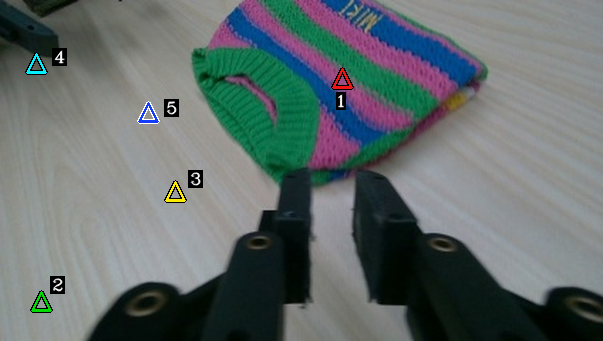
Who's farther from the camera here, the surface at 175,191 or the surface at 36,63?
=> surface at 36,63
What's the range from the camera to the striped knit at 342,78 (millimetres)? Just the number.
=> 182
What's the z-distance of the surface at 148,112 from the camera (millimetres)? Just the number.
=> 216
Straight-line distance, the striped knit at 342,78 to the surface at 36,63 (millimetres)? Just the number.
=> 273
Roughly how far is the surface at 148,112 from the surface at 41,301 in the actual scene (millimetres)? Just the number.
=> 125
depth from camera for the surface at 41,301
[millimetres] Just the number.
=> 157
